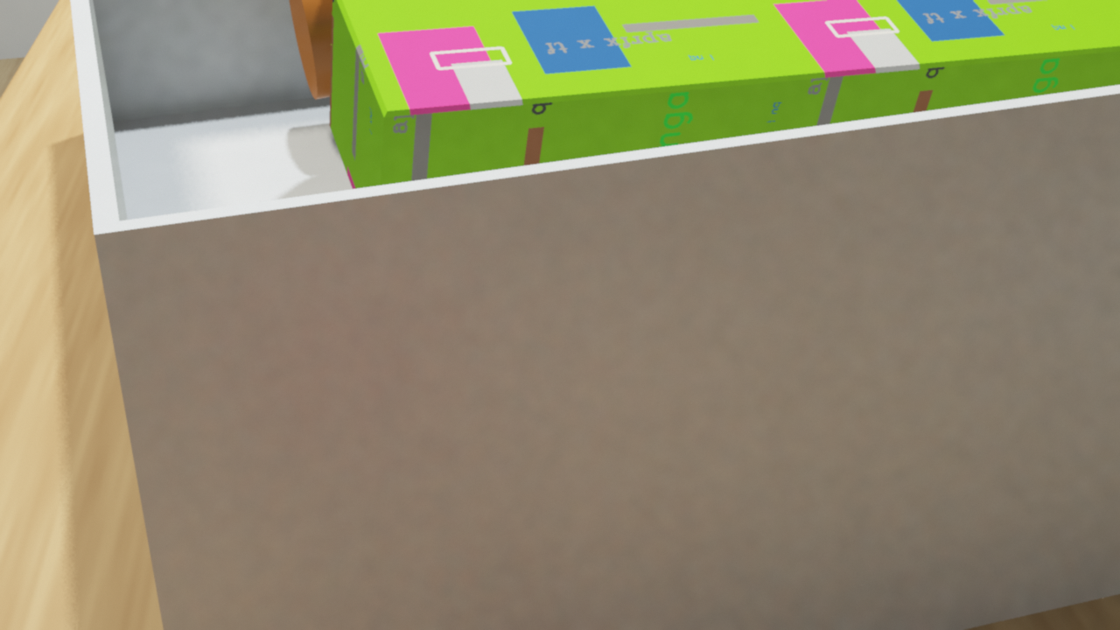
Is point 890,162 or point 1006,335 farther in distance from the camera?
point 1006,335

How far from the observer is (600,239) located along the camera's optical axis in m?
0.274

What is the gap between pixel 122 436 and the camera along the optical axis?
0.425m

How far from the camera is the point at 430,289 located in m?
0.269

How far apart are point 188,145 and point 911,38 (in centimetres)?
35.6

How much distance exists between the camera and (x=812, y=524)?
1.040 ft

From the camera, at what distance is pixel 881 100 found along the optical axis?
12.95 inches

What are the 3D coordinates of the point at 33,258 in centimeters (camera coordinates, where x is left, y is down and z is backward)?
(17.7, -1.9, -53.0)

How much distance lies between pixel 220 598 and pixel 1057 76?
0.675ft

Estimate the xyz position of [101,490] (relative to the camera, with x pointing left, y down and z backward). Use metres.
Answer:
(0.117, 0.045, -0.401)

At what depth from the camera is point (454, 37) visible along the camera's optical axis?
0.313 metres

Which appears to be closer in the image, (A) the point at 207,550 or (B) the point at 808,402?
(A) the point at 207,550

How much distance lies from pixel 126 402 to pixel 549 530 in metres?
0.084

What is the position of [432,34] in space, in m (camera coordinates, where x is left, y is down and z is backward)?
(0.025, -0.056, -0.312)

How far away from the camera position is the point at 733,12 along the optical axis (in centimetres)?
33.3

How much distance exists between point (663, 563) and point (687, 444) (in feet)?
0.088

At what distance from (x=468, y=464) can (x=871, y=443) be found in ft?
0.271

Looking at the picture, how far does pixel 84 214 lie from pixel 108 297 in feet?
1.071

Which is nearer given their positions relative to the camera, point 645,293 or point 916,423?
point 645,293

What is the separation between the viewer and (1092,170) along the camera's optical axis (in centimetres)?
29.9

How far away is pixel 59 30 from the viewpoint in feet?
2.523
